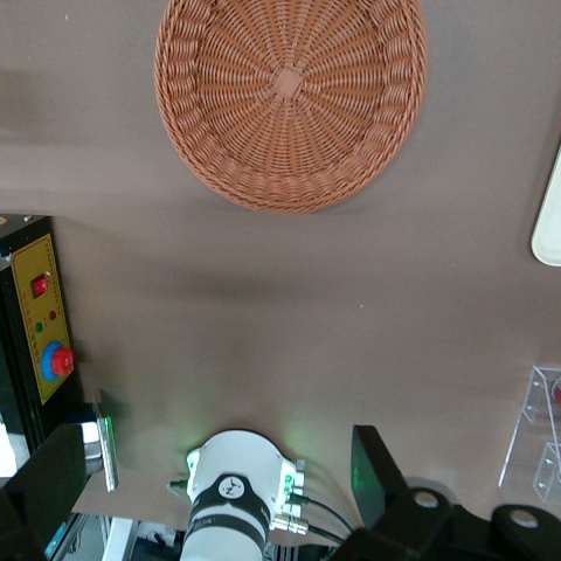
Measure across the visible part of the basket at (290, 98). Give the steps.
Real span ≈ 29.1 cm
Edges: (159, 106), (418, 106)
Span in the image = 418 − 159 = 259 px
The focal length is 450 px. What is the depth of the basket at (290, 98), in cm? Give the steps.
Depth = focal length × real span / span in the image = 450 × 29.1 / 259 = 50.6 cm
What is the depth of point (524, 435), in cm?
70.3
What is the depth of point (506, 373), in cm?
66.5
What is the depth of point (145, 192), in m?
0.626
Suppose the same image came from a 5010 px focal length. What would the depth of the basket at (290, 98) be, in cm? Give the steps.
Depth = focal length × real span / span in the image = 5010 × 29.1 / 259 = 562.9 cm
